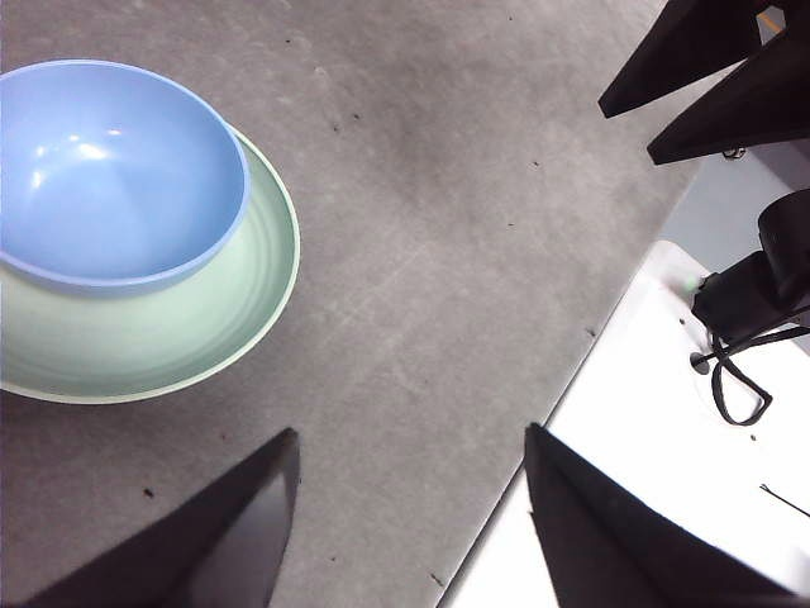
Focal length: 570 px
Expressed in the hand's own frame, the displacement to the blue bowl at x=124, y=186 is 6.1 inches left, 0.9 inches up and 8.1 inches forward.
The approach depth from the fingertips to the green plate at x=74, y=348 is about 5.6 inches.
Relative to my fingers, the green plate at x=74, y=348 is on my left.
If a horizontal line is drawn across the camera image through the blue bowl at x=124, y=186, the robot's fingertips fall below it.
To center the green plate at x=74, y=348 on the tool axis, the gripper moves 6.3 inches left and 1.7 inches down.
